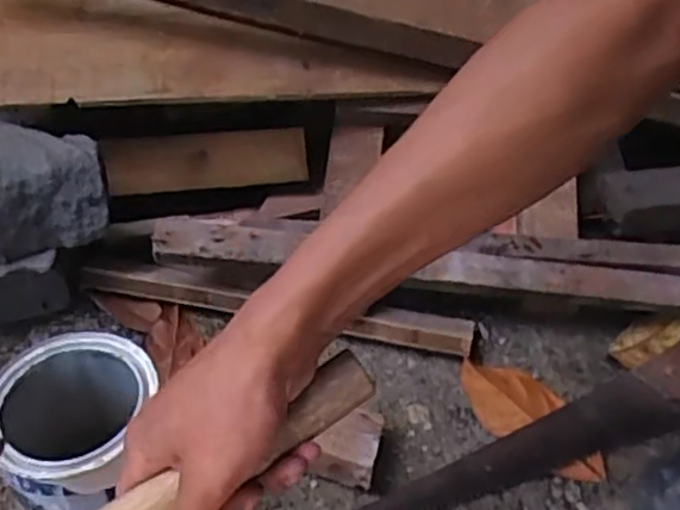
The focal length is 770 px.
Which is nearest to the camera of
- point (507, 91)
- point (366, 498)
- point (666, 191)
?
point (507, 91)

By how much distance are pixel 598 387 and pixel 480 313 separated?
0.125 meters

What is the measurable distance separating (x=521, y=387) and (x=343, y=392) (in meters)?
0.319

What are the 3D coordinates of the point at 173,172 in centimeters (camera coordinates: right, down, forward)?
(-16.1, -8.0, 73.7)

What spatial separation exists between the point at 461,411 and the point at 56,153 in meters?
0.397

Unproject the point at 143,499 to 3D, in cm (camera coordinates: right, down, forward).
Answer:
(-9.5, 11.8, 37.1)

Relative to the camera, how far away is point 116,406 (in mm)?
564

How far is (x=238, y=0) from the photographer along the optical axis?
0.670 metres

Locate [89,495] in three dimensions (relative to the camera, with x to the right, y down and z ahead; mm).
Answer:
(-154, 147, 472)

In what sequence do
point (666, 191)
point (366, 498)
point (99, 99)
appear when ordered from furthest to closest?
point (666, 191), point (99, 99), point (366, 498)

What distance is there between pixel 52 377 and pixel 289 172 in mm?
311

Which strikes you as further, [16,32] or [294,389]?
[16,32]

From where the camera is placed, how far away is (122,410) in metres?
0.569

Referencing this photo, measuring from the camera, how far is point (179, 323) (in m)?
0.673

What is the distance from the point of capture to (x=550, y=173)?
14.67 inches

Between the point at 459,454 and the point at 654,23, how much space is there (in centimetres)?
38.6

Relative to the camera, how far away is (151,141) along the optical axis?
0.718 metres

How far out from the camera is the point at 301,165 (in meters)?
0.744

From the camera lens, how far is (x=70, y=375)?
54.0 centimetres

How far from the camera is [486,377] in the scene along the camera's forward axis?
26.25 inches

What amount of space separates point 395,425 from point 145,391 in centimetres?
23.2

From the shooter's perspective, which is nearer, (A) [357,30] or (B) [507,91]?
(B) [507,91]

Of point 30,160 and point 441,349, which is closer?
point 30,160
